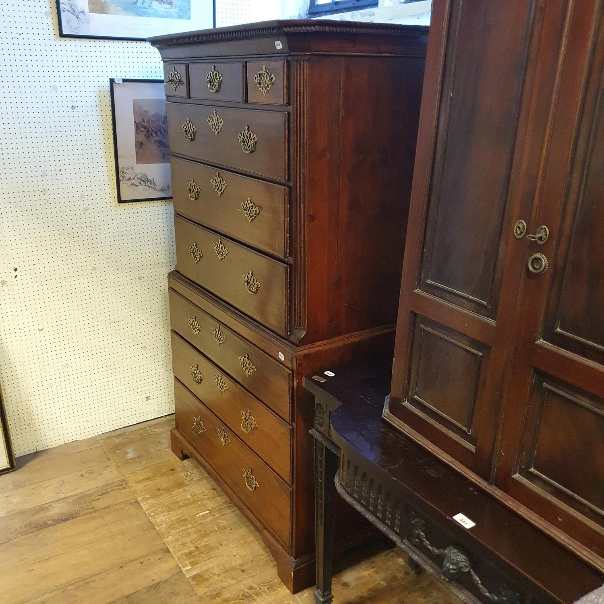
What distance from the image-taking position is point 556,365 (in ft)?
3.39

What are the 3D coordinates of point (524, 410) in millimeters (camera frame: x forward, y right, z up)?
(1112, 433, -211)

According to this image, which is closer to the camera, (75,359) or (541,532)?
(541,532)

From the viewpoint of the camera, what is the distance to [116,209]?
2.59m

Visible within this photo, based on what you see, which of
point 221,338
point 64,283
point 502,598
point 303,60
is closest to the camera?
point 502,598

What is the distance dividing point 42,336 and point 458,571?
2.09 meters

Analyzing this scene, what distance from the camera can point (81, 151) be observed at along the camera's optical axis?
8.01 ft

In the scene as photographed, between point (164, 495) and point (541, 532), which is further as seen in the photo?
point (164, 495)

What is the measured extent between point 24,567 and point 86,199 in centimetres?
148

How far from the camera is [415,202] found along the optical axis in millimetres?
1294

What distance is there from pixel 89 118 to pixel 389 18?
4.25ft

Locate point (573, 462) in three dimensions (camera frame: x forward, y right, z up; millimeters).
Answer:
(1040, 494, -293)

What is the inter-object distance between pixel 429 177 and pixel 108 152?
5.69 ft

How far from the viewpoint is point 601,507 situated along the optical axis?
100cm

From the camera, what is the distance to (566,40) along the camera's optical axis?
0.93m

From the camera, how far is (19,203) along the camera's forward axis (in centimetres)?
236

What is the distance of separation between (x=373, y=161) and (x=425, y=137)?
1.52 ft

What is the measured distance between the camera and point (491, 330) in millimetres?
1147

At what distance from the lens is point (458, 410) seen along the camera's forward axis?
1273 mm

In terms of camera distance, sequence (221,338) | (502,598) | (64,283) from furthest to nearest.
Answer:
(64,283)
(221,338)
(502,598)

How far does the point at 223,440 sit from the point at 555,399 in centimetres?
149

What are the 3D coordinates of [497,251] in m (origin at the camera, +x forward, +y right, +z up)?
(1.12, 0.38, 0.10)

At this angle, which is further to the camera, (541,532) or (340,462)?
(340,462)
